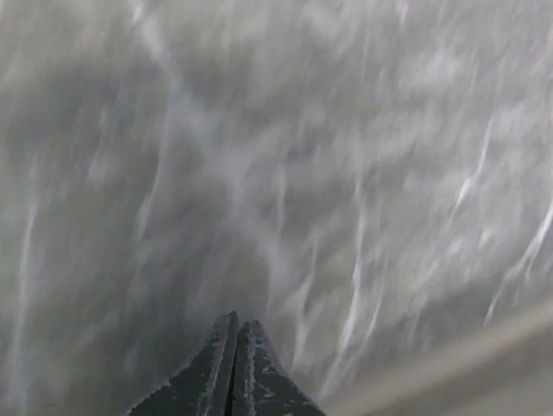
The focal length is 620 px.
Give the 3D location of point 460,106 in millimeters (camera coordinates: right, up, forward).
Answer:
(54, 29, 185)

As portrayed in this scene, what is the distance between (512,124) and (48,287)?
143mm

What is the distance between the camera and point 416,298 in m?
0.178

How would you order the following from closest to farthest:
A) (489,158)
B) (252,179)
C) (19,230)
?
(19,230), (252,179), (489,158)

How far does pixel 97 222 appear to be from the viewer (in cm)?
13.8

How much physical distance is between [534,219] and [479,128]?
37 millimetres

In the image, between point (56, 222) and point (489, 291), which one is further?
point (489, 291)

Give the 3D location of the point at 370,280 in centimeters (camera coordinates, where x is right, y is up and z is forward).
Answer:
(2.6, -2.0, 17.1)

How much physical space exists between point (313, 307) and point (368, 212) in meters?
0.030

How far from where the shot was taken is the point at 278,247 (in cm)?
15.8

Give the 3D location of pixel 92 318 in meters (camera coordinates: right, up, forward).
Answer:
(-0.041, -0.025, 0.137)

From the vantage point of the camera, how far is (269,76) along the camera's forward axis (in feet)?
0.513

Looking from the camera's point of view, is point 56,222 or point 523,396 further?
point 523,396

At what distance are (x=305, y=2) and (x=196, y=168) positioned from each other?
0.052m

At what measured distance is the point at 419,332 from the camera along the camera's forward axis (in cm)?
17.9

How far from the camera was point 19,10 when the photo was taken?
0.131 m

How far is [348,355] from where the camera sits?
0.168 m

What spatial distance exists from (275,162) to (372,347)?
0.193 ft

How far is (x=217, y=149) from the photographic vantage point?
0.494ft

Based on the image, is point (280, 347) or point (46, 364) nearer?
point (46, 364)

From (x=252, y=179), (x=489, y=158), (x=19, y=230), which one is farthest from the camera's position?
(x=489, y=158)

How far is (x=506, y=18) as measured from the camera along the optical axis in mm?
192
